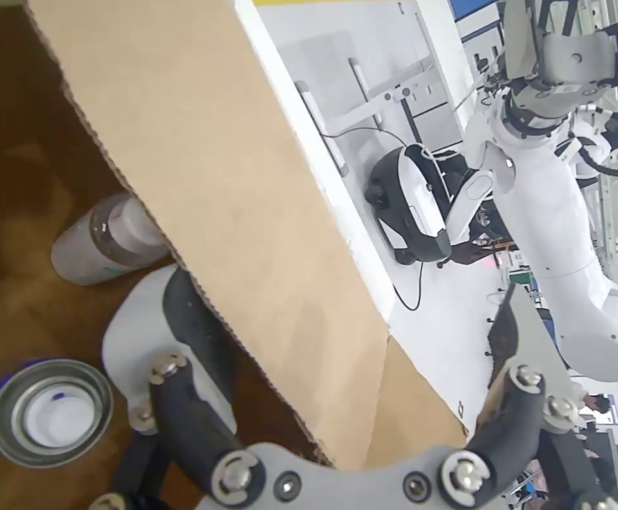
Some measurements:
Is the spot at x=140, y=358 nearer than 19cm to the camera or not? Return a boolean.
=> true
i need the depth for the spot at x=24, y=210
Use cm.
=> 21.3
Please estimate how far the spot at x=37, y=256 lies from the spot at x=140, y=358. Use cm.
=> 18.5
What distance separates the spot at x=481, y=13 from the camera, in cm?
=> 506.2
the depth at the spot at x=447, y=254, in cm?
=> 183.9
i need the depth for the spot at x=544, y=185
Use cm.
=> 33.1
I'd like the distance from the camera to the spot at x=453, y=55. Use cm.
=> 133.0
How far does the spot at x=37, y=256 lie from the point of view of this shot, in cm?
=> 21.3
